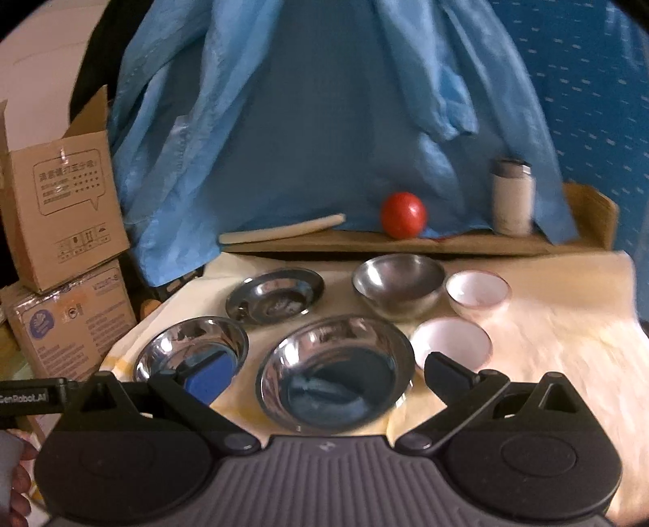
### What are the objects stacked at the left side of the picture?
They are cardboard boxes.

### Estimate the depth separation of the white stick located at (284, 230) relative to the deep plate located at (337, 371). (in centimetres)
20.5 cm

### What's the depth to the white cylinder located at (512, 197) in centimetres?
35.9 cm

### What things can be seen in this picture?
There are metal and white bowls and dishes, a round red object, a shaker-like jar, a long pale stick, cardboard boxes, a wooden shelf, and blue and cream cloths.

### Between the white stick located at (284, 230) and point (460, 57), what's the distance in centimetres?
40.6 cm

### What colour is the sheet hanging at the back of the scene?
The sheet is blue.

